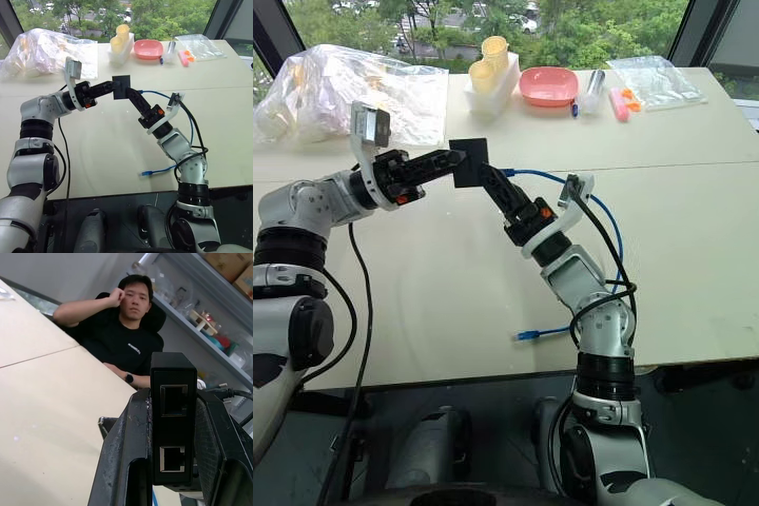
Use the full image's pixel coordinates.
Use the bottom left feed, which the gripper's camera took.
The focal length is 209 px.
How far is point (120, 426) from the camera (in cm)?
7.2
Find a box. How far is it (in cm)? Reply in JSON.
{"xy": [173, 422], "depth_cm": 8.9}
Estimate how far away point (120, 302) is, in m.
1.060
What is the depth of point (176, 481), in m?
0.096
